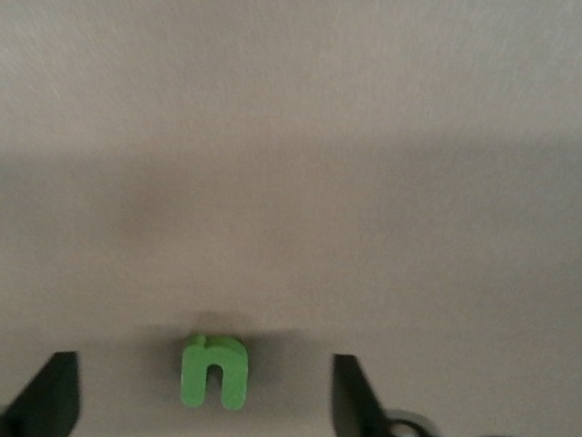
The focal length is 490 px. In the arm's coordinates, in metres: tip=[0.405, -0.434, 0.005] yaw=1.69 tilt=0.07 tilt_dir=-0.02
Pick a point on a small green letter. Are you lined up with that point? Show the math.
Small green letter: pixel (194, 371)
Where the gripper would land: (205, 383)
Error right in the picture ≈ -0.003 m
Error up in the picture ≈ 0.004 m
Picture right, in the arm's axes = (cos(yaw), sin(yaw)) = (cos(1.69), sin(1.69)) = (-0.119, 0.993)
Picture up, in the arm's axes = (-sin(yaw), cos(yaw)) = (-0.993, -0.119)
Move = error right * picture right + error up * picture up = -0.003 * (-0.119, 0.993) + 0.004 * (-0.993, -0.119) = (-0.004, -0.003) m
Goal = tip + move = (0.405, -0.434) + (-0.004, -0.003) = (0.401, -0.437) m
Distance to move = sqrt((-0.004)^2 + (-0.003)^2) = 0.005 m
Lined up (within 0.02 m)? 0.005 < 0.02, so yes
